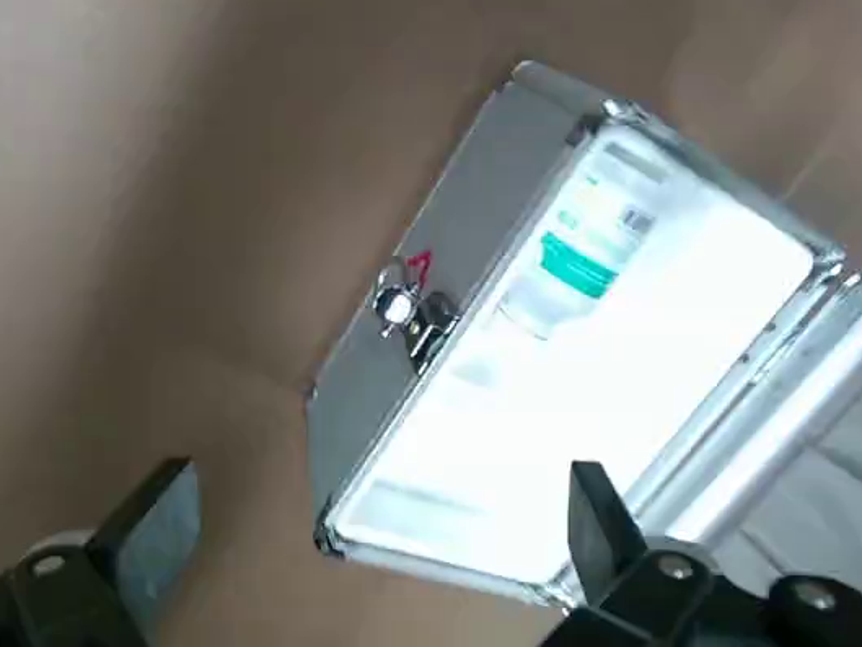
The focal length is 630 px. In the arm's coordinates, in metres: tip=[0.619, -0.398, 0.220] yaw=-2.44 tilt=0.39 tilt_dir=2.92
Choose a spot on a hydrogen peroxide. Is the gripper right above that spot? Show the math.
Hydrogen peroxide: at (587, 248)
Spot straight below the gripper: (316, 194)
Error right in the picture ~ 0.102 m
Error up in the picture ~ 0.008 m, ignoring height (the point only appears below the landing spot because of the viewpoint)
Picture right, in the arm's axes = (cos(yaw), sin(yaw)) = (cos(-2.44), sin(-2.44)) = (-0.764, -0.645)
Picture up, in the arm's axes = (-sin(yaw), cos(yaw)) = (0.645, -0.764)
Move = error right * picture right + error up * picture up = 0.102 * (-0.764, -0.645) + 0.008 * (0.645, -0.764) = (-0.073, -0.072) m
New position = tip + move = (0.619, -0.398) + (-0.073, -0.072) = (0.546, -0.470) m
Distance to move = sqrt((-0.073)**2 + (-0.072)**2) = 0.103 m
Lined up (within 0.02 m)? 0.103 >= 0.02, so no
